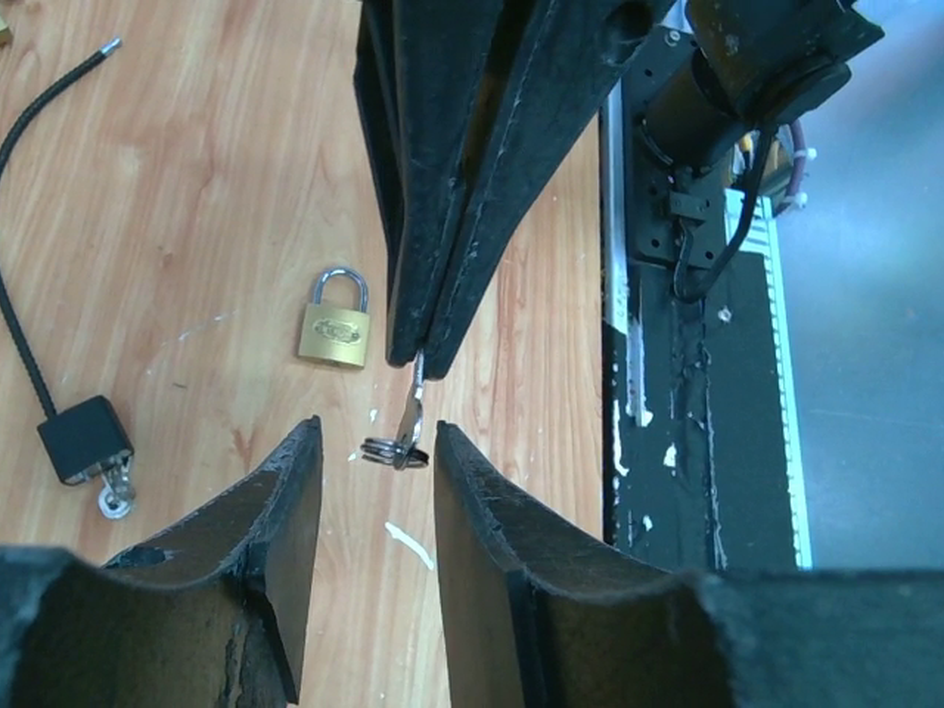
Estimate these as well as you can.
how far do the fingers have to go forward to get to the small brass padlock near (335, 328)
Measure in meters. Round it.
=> Approximately 0.15 m.
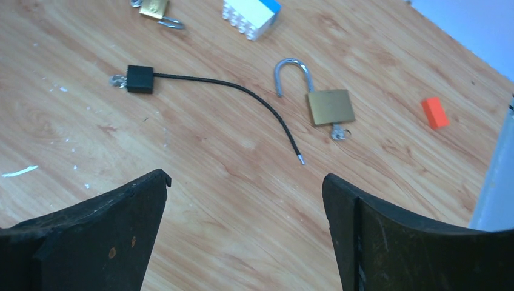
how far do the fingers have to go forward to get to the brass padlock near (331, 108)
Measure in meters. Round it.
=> Approximately 0.20 m.
